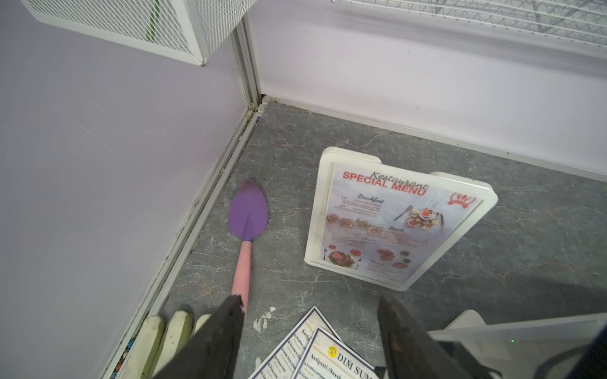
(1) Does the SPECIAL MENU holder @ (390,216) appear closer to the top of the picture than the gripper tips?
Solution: Yes
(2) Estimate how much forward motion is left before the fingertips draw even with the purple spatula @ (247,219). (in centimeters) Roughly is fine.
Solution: 26
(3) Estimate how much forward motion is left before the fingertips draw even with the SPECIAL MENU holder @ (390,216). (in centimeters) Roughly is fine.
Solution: 14
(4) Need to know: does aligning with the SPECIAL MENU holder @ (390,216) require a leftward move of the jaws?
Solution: No
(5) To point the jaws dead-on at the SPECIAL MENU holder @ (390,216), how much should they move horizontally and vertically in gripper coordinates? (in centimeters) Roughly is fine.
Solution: 10 right, then 5 down
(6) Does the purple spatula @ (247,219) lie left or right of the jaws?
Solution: left
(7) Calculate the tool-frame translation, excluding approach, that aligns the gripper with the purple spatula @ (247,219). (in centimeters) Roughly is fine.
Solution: 11 left, then 14 down
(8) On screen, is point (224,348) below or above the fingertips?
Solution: Below
